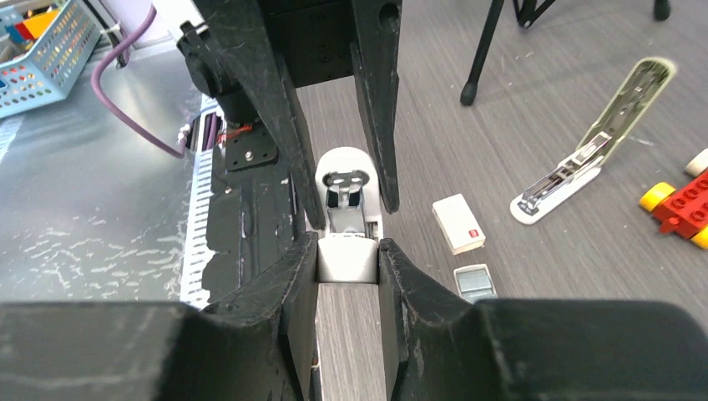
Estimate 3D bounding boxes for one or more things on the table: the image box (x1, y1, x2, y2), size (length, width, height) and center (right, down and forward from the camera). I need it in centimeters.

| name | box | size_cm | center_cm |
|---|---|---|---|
| small white box | [432, 194, 486, 255] | [5.5, 3.4, 1.6] | [10.2, 2.5, 35.6] |

